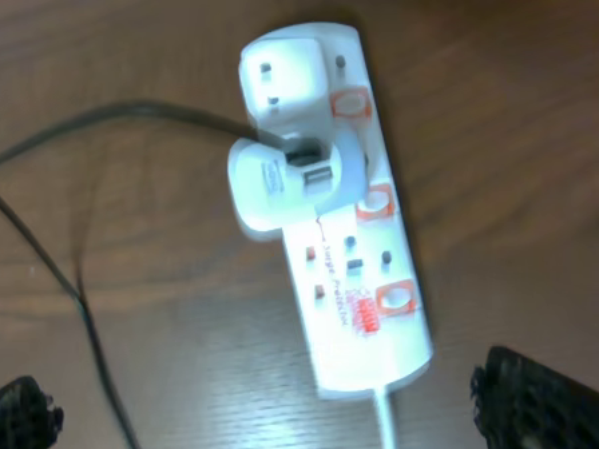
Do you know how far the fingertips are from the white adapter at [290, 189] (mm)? Approx. 132 mm.
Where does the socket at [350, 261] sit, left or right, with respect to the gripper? Right.
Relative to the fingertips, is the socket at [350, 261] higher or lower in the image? Higher.
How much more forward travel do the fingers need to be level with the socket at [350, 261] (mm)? Approx. 137 mm.
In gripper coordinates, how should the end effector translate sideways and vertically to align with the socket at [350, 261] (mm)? Right 56 mm, then down 38 mm.
